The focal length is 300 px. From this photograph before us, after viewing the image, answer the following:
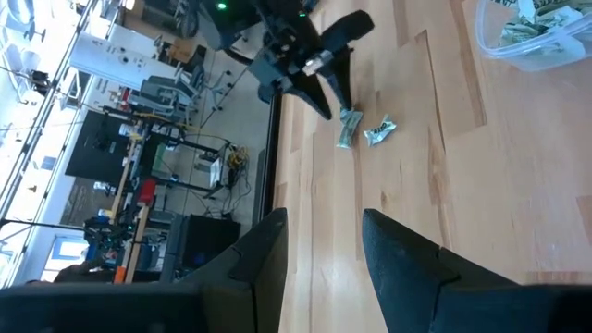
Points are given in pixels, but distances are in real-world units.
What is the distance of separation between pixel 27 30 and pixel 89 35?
0.71 m

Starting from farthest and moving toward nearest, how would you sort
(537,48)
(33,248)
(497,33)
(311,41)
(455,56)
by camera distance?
(33,248), (311,41), (455,56), (497,33), (537,48)

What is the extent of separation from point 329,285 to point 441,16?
14.21 inches

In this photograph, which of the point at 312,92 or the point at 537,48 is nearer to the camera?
the point at 537,48

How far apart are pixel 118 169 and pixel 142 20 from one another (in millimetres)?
2493

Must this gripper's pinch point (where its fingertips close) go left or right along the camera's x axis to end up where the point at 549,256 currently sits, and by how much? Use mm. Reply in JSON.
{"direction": "right", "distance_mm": 170}

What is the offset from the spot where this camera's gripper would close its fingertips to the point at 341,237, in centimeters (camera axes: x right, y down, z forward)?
(4.7, 7.1, 29.1)

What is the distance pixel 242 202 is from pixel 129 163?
124.0 cm

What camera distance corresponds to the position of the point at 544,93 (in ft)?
0.79

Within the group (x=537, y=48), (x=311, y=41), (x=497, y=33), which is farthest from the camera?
(x=311, y=41)

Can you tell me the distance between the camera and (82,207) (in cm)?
347.1

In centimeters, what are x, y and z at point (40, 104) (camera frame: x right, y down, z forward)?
(-327.1, -83.0, 374.9)

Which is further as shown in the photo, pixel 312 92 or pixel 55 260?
pixel 55 260

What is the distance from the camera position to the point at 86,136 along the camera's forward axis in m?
2.90

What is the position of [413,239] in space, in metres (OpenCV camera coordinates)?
(0.031, 0.019, 0.080)

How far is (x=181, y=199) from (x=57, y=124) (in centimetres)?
201.7

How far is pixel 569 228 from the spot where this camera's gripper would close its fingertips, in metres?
0.20

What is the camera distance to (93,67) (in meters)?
3.74

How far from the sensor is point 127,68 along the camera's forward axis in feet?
12.85

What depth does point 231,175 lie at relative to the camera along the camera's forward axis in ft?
11.19

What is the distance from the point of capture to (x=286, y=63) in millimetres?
366

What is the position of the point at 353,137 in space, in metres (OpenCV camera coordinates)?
(0.079, -0.046, 0.430)

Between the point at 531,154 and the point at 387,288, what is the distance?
228 millimetres

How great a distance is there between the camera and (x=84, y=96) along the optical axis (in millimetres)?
3974

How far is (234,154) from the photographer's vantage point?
338.4cm

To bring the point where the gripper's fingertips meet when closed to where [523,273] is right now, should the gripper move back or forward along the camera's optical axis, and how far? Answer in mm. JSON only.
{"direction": "forward", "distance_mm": 114}
